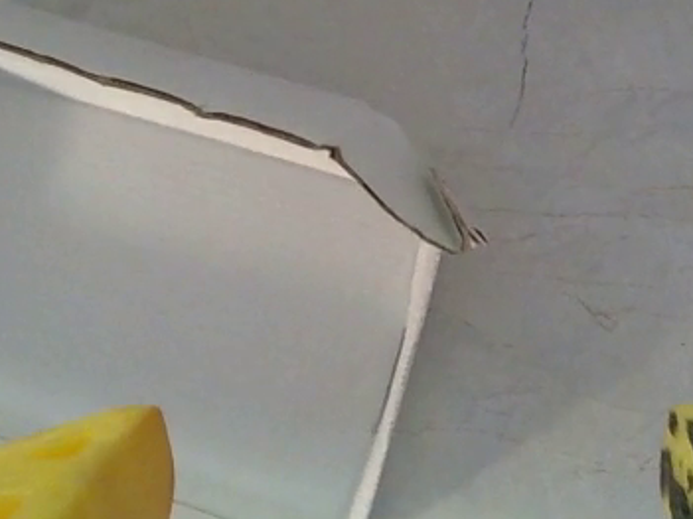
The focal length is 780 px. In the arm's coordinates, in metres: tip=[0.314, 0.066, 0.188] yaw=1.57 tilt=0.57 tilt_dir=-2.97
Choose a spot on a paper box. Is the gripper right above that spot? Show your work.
Paper box: at (101, 220)
Spot straight below the gripper: (467, 311)
Error right in the picture ≈ -0.135 m
Error up in the picture ≈ 0.033 m
Picture right, in the arm's axes = (cos(yaw), sin(yaw)) = (cos(1.57), sin(1.57)) = (0.001, 1.000)
Picture up, in the arm's axes = (-sin(yaw), cos(yaw)) = (-1.000, 0.001)
Move = error right · picture right + error up · picture up = -0.135 · (0.001, 1.000) + 0.033 · (-1.000, 0.001) = (-0.033, -0.135) m
Goal = tip + move = (0.314, 0.066) + (-0.033, -0.135) = (0.281, -0.069) m
Length of the move = √((-0.033)² + (-0.135)²) = 0.139 m
Lined up (within 0.02 m)? 0.139 ≥ 0.02, so no
